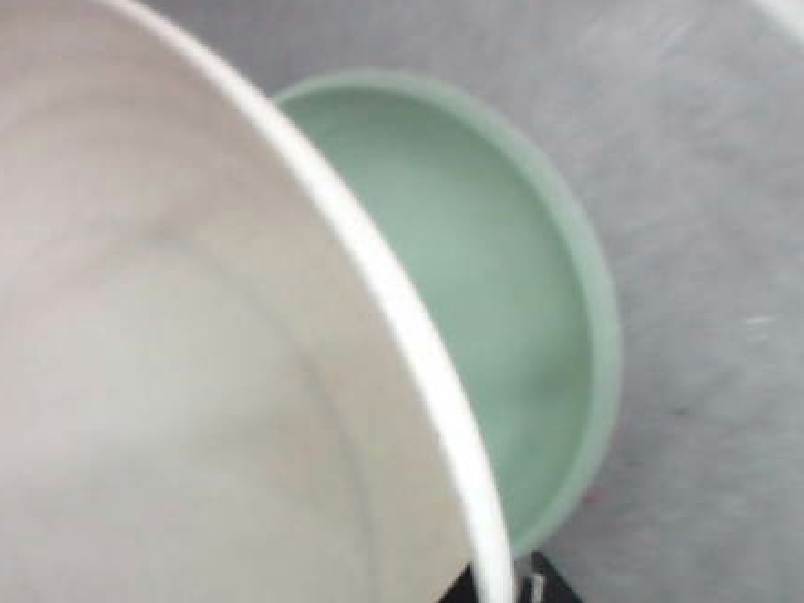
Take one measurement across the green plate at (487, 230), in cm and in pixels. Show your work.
Actual span ~ 16.1 cm
Edges: (385, 73), (595, 469)
Span in the image = sqrt((595 - 385)**2 + (469 - 73)**2) = 448 px
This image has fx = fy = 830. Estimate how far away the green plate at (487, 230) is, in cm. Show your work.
Distance = focal length * actual span / span in the image = 830 * 16.1 / 448 = 29.8 cm
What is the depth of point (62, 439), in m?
0.18
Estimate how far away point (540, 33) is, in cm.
62.3
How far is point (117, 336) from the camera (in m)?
0.17
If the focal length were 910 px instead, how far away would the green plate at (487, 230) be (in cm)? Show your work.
Distance = focal length * actual span / span in the image = 910 * 16.1 / 448 = 32.7 cm
